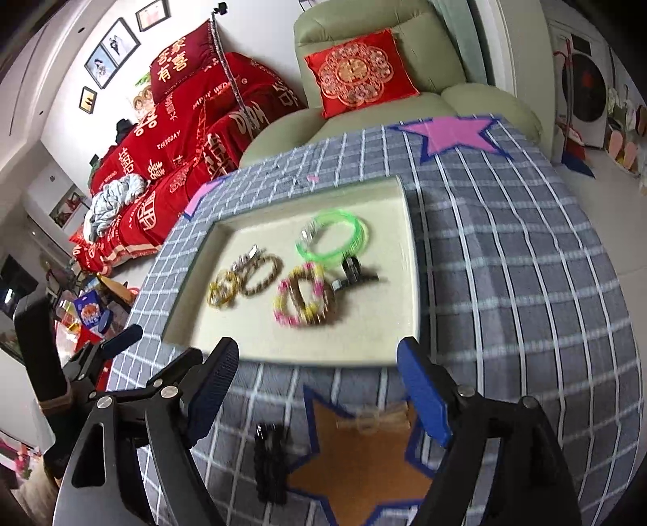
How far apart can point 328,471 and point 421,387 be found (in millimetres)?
134

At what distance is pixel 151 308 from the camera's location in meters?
0.375

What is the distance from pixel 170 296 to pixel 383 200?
1.189 feet

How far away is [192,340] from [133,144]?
2.174m

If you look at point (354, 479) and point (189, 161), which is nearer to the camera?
point (354, 479)

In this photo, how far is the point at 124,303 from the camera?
69.7 cm

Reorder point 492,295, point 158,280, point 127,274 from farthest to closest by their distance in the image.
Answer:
point 127,274
point 158,280
point 492,295

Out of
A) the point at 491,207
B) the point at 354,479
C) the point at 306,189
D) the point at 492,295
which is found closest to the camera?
the point at 354,479

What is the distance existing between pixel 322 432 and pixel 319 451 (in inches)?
0.67

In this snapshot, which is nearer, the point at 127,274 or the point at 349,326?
the point at 349,326

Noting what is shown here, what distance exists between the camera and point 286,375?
215mm

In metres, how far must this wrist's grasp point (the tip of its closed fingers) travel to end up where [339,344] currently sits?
0.088

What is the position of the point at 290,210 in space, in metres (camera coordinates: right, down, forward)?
(-0.037, -0.090, 0.331)

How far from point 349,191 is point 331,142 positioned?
0.756ft

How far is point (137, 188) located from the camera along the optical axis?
151.5cm

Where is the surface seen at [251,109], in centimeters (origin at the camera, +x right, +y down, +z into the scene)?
(-31.1, -79.8, 96.3)

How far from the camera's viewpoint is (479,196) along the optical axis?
0.241 meters

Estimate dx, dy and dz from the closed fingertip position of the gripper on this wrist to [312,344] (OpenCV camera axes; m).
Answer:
(-0.005, 0.025, 0.093)

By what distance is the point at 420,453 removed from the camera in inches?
5.34

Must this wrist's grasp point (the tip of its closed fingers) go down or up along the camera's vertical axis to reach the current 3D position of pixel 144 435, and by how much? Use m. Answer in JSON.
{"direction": "down", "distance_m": 0.020}

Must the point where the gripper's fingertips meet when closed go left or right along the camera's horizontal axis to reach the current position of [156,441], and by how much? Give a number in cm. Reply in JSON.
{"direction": "left", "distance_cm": 4.7}

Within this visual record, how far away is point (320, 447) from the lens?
0.166 meters

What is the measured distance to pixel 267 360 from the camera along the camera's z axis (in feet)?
0.757

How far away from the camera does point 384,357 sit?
190 mm

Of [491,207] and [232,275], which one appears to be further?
[232,275]

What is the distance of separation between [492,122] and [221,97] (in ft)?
3.526

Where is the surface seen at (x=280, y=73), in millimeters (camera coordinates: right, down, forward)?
(-242, -1341, 1231)
